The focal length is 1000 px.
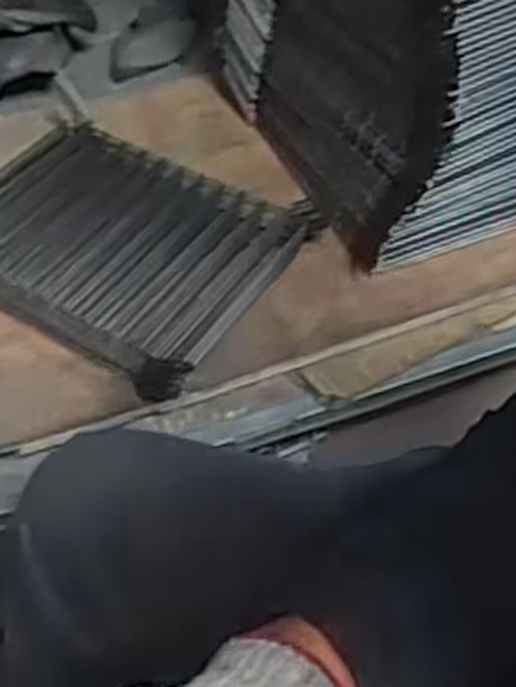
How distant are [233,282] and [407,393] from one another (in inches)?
6.44

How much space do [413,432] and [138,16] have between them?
53.2 cm

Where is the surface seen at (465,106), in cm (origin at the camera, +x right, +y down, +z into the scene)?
(15.2, -17.4, 72.1)

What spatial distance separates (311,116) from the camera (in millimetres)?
856

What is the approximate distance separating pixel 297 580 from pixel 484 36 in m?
0.421

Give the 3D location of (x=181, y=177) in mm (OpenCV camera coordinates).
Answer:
(-66, -143, 856)

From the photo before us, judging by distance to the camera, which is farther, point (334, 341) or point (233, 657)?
point (334, 341)

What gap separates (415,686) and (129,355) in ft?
1.190

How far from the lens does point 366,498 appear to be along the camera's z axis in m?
0.542

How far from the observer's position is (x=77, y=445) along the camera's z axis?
622mm

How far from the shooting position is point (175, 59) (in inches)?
41.01

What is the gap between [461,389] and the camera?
85.0cm

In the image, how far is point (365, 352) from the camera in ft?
2.593

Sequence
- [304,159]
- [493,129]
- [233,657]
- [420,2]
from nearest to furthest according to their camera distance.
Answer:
1. [233,657]
2. [420,2]
3. [493,129]
4. [304,159]

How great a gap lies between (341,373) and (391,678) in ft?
1.178

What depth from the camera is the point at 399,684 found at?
0.439 metres

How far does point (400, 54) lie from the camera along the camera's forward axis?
739 mm

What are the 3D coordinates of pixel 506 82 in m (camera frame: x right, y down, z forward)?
(0.188, -0.198, 0.746)

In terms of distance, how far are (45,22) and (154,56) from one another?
0.443 feet

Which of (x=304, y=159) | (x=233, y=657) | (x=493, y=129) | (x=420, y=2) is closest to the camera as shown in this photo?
(x=233, y=657)

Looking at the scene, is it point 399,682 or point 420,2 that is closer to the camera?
point 399,682

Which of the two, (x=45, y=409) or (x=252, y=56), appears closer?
(x=45, y=409)

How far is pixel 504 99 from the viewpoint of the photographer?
75.5cm
